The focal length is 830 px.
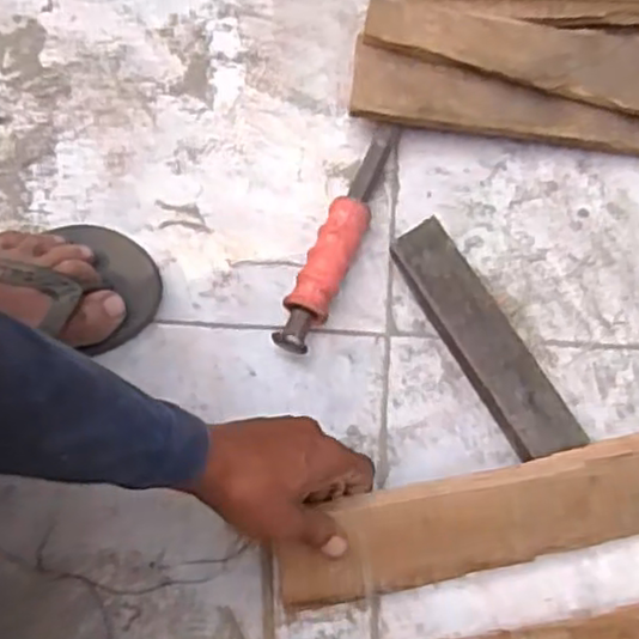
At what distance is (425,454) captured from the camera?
59.3cm

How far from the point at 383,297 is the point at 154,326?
17.0 cm

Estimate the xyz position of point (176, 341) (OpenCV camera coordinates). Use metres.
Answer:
(-0.104, 0.018, 0.612)

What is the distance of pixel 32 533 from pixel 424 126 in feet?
1.353

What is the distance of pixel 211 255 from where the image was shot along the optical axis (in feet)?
2.067

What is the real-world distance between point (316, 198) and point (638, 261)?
0.819 ft

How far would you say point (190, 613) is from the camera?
0.568 metres

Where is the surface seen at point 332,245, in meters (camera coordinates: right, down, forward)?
(0.010, -0.051, 0.593)

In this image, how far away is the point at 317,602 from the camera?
1.810ft

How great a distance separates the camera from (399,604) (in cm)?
56.9

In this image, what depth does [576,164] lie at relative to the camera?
64.1cm

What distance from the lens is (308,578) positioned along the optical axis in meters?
0.546

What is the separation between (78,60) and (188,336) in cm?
24.1

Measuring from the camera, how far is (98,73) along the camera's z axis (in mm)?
667

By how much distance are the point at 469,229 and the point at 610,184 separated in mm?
116

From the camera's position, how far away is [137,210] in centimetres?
63.9

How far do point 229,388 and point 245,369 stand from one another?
0.73 inches

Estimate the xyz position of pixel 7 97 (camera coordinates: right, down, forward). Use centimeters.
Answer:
(-24.2, -17.1, 66.5)
